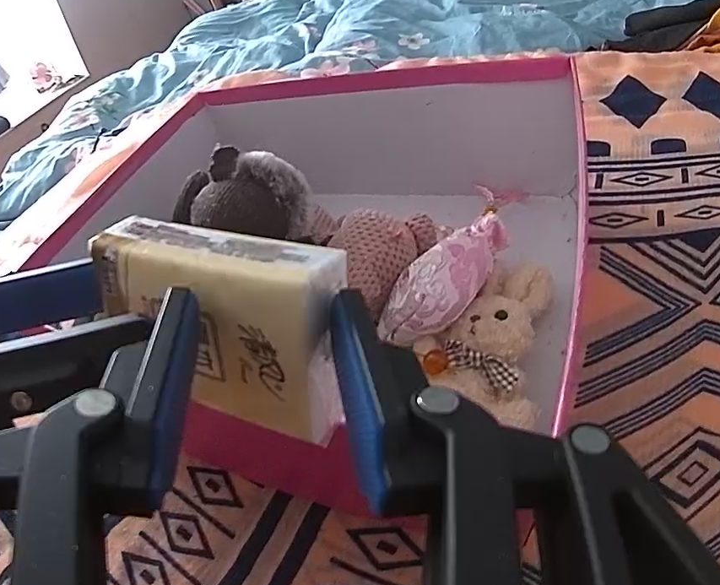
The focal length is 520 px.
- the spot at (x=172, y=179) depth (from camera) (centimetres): 37
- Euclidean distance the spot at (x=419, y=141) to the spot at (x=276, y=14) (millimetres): 1316
